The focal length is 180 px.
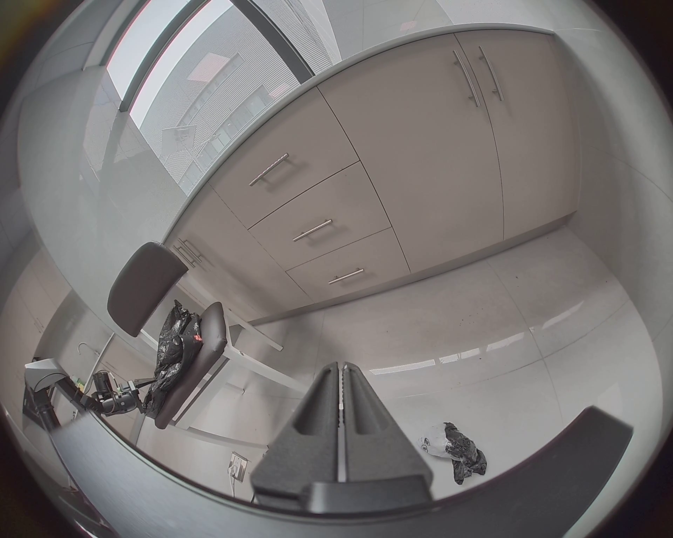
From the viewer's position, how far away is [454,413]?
358 millimetres

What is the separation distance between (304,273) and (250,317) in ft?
1.893

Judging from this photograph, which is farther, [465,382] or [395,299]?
[395,299]

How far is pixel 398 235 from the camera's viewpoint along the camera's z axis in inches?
22.25

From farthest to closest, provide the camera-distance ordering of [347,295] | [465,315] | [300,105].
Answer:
1. [347,295]
2. [465,315]
3. [300,105]

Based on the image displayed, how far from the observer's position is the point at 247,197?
1.723 feet

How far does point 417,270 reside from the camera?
25.69 inches

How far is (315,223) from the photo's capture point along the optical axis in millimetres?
569

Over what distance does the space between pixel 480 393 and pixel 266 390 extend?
0.865 m

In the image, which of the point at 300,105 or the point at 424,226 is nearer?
the point at 300,105

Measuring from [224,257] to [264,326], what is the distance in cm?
60.1

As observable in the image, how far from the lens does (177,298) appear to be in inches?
35.41

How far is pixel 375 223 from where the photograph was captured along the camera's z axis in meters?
0.549

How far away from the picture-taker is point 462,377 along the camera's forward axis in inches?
16.36

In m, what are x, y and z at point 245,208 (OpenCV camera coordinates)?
(-0.303, -0.203, 0.553)

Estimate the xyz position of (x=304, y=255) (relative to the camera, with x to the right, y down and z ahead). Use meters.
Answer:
(-0.120, -0.048, 0.667)

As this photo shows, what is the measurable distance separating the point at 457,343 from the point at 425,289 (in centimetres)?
27.0

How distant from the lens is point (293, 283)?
30.52 inches

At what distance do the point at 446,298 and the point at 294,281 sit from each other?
0.618 metres

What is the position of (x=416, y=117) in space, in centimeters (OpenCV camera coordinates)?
(19.3, -36.5, 33.5)

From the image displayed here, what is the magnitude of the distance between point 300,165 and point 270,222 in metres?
0.220

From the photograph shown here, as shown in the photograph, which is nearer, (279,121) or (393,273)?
(279,121)

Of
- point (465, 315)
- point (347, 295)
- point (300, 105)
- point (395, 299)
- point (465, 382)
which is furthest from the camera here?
point (347, 295)
